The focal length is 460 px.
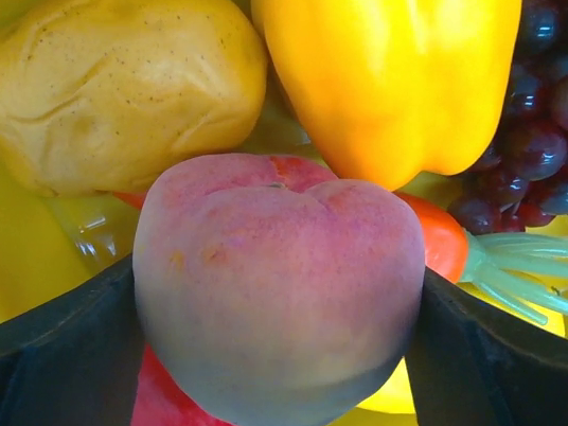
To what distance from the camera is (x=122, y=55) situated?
0.113 metres

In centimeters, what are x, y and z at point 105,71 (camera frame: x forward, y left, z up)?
(11.3, 4.4, 3.5)

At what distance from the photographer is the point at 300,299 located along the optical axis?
0.309ft

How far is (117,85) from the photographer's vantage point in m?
0.114

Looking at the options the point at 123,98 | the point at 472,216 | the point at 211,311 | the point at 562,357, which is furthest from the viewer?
the point at 472,216

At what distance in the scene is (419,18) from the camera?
112 millimetres

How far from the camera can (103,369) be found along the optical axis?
103mm

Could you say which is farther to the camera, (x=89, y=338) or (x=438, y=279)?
(x=438, y=279)

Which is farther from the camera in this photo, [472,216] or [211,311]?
[472,216]

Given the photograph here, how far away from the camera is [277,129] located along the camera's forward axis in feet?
0.595

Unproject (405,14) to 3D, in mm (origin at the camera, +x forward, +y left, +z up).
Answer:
(111, -30, 48)

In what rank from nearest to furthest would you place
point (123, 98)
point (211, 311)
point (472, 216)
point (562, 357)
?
point (562, 357)
point (211, 311)
point (123, 98)
point (472, 216)

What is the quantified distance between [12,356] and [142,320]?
0.142 feet

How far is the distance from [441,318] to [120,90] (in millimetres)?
96

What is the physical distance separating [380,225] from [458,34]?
0.180 ft

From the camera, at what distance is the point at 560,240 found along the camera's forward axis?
0.175 m

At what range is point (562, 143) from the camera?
0.498 ft

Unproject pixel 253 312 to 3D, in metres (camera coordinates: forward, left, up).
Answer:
(0.094, 0.006, -0.020)

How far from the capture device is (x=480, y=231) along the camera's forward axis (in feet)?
0.598

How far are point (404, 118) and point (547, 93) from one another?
6.0 centimetres

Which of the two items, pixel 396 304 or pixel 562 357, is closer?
pixel 562 357

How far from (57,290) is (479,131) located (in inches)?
6.16

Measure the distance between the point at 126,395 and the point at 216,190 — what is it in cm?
6.0
